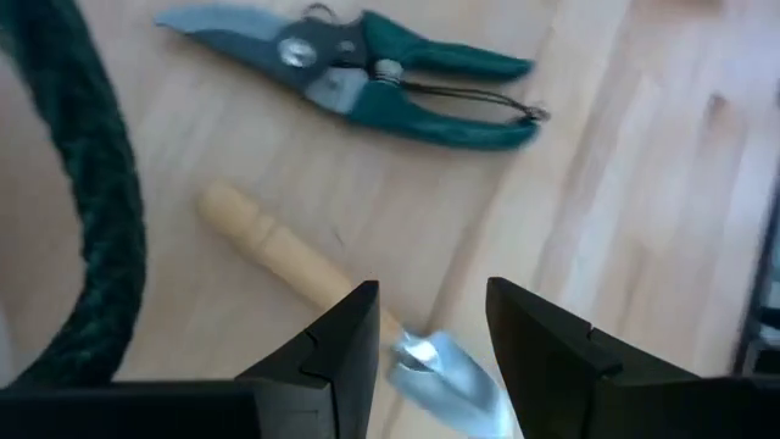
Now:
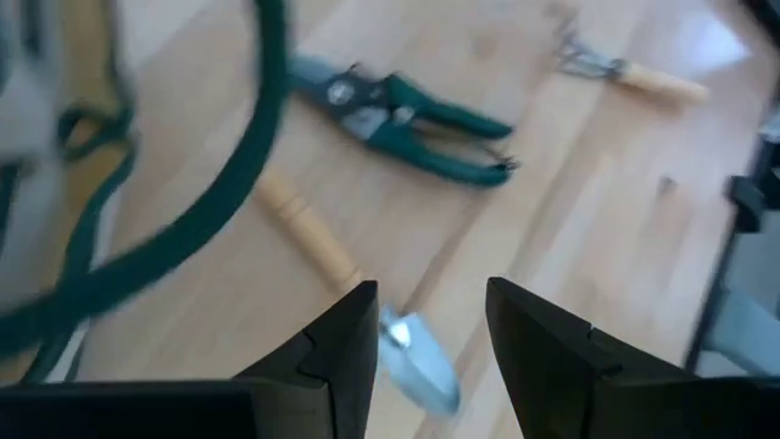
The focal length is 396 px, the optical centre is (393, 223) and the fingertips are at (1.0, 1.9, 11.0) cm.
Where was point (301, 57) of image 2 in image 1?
[227, 6]
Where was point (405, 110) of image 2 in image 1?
[388, 63]
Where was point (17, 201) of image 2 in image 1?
out of view
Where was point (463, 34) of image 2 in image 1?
out of view
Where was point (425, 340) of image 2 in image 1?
[457, 359]
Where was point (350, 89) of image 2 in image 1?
[310, 43]
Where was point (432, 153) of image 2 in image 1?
[433, 115]
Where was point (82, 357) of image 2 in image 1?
out of view
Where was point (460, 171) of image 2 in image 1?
[472, 134]
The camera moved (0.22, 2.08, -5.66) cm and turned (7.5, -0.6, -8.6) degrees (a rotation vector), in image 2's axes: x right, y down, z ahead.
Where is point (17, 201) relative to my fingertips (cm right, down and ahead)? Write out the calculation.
In image 1: out of view, so can't triangulate
Depth ≈ 16.6 cm
Right of the camera ≈ -16.0 cm
Down from the camera ≈ -0.9 cm
Offset = (right, down, depth) - fingertips = (-16.0, -0.9, 16.6) - (1.0, 1.9, 11.0) = (-17.0, -2.8, 5.6) cm
Would closing now pinch that exact spot? no
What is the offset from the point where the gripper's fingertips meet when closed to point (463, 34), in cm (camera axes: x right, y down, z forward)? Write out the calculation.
In image 1: out of view, so can't triangulate
Depth ≈ 26.7 cm
Right of the camera = (x - centre x) * depth / focal length = (463 - 393) * 26.7 / 396 = 4.7 cm
Down from the camera = (y - centre y) * depth / focal length = (34 - 223) * 26.7 / 396 = -12.7 cm
Offset = (right, down, depth) - fingertips = (4.7, -12.7, 26.7) - (1.0, 1.9, 11.0) = (3.7, -14.6, 15.7) cm
Would closing now pinch that exact spot? no
